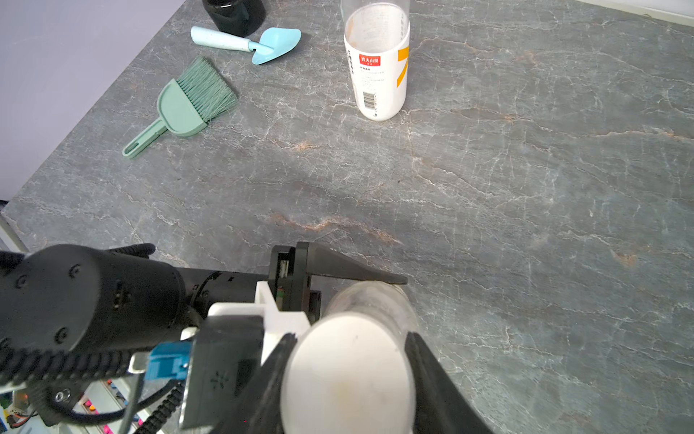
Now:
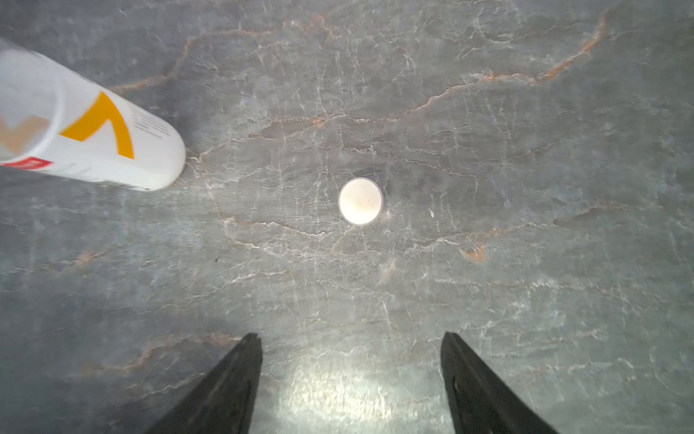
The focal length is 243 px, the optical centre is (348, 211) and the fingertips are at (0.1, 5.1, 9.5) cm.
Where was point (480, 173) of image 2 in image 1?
[644, 200]
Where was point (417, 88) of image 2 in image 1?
[600, 122]
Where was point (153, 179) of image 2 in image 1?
[386, 109]
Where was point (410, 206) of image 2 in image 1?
[572, 201]
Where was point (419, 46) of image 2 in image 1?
[609, 95]
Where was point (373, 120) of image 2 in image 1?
[556, 132]
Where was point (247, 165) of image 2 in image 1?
[443, 128]
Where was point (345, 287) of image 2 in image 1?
[498, 239]
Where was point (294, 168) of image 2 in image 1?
[479, 142]
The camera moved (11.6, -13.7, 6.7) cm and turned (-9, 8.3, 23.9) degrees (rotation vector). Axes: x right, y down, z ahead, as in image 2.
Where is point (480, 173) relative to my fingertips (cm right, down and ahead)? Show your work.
In image 1: (644, 200)
Lens distortion: small
Without the rotation = (644, 200) rotated by (9, -8.3, -23.9) degrees = (549, 64)
Parallax in y = 64 - 173 = -109 px
Pixels from centre = 64 - 211 = -147 px
Depth = (focal length * move down - pixels from centre * move ahead) / parallax = (243 * (-13.7) - (-147) * 6.7) / (-109) = (-3329.1 - (-984.9)) / (-109) = -2344.2 / (-109) = 21.5 cm
Right of the camera ≈ 11.7 cm
Down from the camera ≈ -3.1 cm
Offset = (right, down, depth) - fingertips = (11.7, -3.1, 21.5) - (0.1, 5.1, 9.5) = (11.6, -8.2, 12.0) cm
If I closed now, would that point be between the fingertips? no
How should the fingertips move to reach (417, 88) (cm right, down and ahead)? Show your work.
In image 1: (600, 122)
Lens distortion: small
Without the rotation = (600, 122) rotated by (9, -8.3, -23.9) degrees = (496, 2)
Parallax in y = 2 - 88 = -86 px
Pixels from centre = 2 - 211 = -209 px
Depth = (focal length * move down - pixels from centre * move ahead) / parallax = (243 * (-13.7) - (-209) * 6.7) / (-86) = (-3329.1 - (-1400.3)) / (-86) = -1928.8 / (-86) = 22.4 cm
Right of the camera ≈ 6.3 cm
Down from the camera ≈ -10.5 cm
Offset = (right, down, depth) - fingertips = (6.3, -10.5, 22.4) - (0.1, 5.1, 9.5) = (6.2, -15.6, 12.9) cm
If I closed now, would that point be between the fingertips? no
